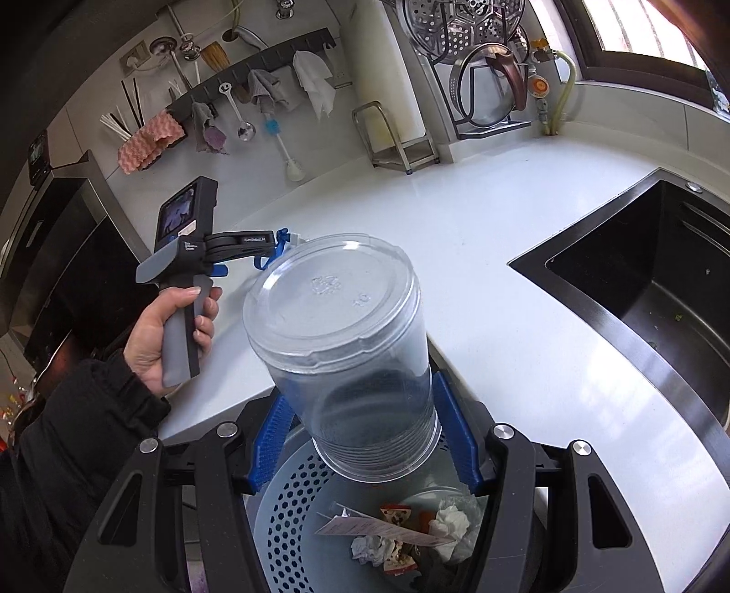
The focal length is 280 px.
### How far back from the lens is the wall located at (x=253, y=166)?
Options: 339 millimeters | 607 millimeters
607 millimeters

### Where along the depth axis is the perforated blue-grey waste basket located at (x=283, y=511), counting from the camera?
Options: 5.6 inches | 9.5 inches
9.5 inches

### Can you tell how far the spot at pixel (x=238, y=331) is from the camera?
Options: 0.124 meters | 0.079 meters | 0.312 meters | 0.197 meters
0.312 meters

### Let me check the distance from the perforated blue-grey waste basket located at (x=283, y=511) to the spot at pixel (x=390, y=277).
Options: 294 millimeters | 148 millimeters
294 millimeters

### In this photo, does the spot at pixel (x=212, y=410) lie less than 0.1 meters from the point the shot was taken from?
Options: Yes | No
No

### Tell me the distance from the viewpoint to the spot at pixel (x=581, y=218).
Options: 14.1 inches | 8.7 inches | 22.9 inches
8.7 inches

